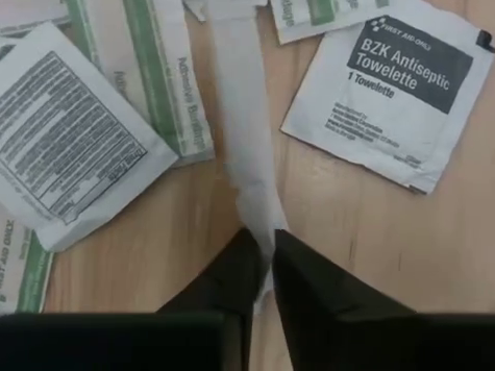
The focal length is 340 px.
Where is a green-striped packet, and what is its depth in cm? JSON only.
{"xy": [5, 291], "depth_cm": 9.8}
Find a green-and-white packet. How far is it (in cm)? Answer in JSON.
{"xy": [130, 27], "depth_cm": 9.4}
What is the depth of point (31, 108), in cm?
9.2
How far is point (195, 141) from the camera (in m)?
0.098
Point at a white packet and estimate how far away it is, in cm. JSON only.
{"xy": [380, 110], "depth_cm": 10.0}
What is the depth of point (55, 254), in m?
0.099
